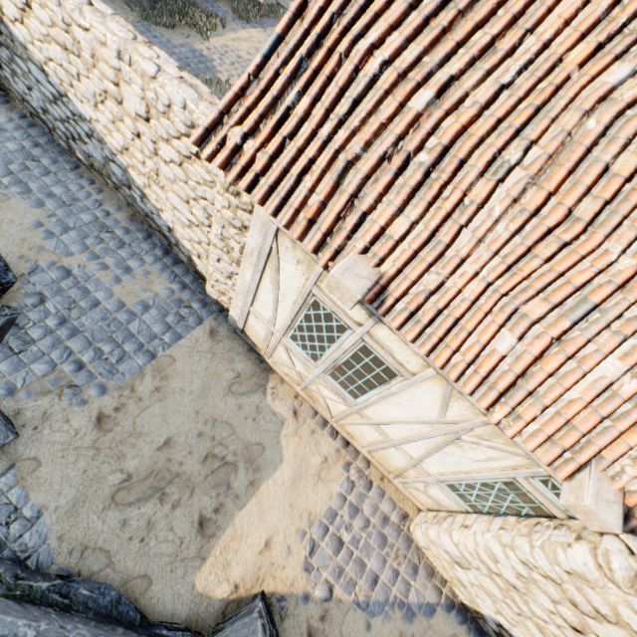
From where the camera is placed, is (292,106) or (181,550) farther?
(181,550)

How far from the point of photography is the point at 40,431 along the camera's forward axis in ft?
13.6

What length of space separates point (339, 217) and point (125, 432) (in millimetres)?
4111

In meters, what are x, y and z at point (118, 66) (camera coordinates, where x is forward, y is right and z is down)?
(3.91, -2.45, -3.10)

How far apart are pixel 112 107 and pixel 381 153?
4.09 m

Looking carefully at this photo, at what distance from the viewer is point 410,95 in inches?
115

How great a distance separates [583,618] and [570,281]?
11.2 feet

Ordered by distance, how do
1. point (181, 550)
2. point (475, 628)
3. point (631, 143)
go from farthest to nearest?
point (475, 628) > point (181, 550) > point (631, 143)

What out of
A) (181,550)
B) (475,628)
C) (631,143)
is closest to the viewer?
(631,143)

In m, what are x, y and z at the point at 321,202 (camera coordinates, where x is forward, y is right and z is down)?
(3.12, 0.03, -1.13)

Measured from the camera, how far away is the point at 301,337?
450 cm

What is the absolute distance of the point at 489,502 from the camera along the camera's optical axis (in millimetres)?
4082

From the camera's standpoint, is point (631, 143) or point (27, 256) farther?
point (27, 256)

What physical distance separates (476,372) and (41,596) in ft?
16.5

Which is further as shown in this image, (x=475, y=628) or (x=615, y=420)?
(x=475, y=628)

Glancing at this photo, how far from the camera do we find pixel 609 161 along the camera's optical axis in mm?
2688

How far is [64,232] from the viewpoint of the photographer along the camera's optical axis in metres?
5.47

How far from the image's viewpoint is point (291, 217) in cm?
318

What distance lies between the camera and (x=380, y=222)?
306cm

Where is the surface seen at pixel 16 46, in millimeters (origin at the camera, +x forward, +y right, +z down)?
(5039, -4779, -4307)

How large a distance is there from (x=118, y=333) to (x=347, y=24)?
4980 mm

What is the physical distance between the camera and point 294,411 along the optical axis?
5418mm

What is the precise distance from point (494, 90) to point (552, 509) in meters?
4.18
